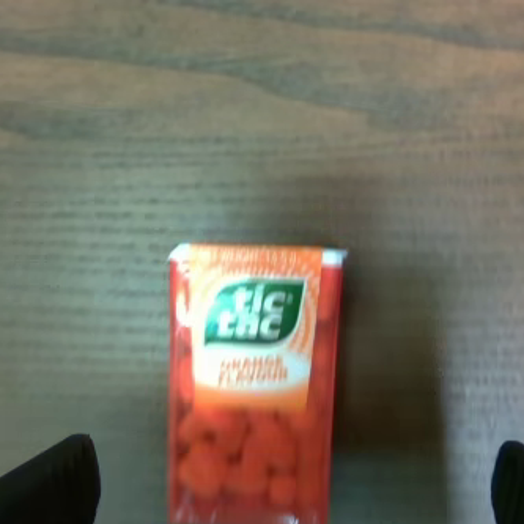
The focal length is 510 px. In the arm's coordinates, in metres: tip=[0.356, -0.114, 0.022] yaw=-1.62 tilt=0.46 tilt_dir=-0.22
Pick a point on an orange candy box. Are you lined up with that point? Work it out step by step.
Orange candy box: at (254, 386)
Spot straight below the gripper: (284, 446)
Error right in the image ~ -0.007 m
Error up in the image ~ 0.014 m
Image right, in the arm's axes = (cos(yaw), sin(yaw)) = (cos(-1.62), sin(-1.62)) = (-0.049, -0.999)
Image up, in the arm's axes = (-sin(yaw), cos(yaw)) = (0.999, -0.049)
Move = error right * image right + error up * image up = -0.007 * (-0.049, -0.999) + 0.014 * (0.999, -0.049) = (0.014, 0.006) m
Target = tip + move = (0.356, -0.114) + (0.014, 0.006) = (0.370, -0.108) m
Distance to move = sqrt(0.014**2 + 0.006**2) = 0.015 m
Lined up (within 0.02 m)? 0.015 < 0.02, so yes
